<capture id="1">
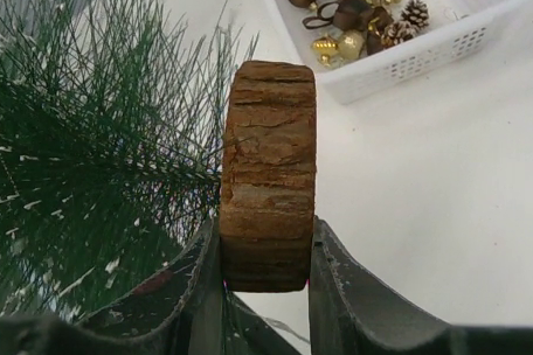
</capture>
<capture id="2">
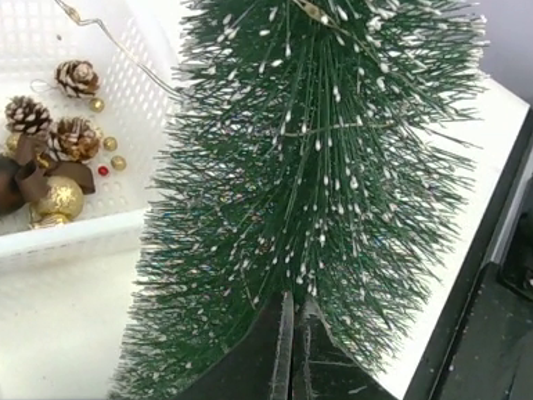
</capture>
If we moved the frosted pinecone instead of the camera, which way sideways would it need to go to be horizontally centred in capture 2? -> right
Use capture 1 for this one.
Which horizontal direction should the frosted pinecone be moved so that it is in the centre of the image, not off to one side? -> left
